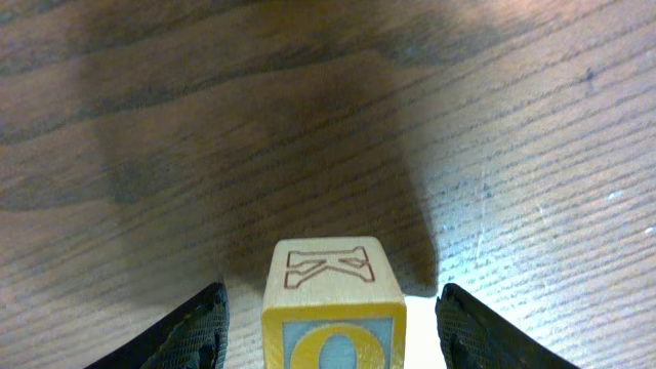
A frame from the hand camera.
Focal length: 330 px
Measure the gap from the fingertips to the block. [centimeters] Number only.
Answer: 3.1
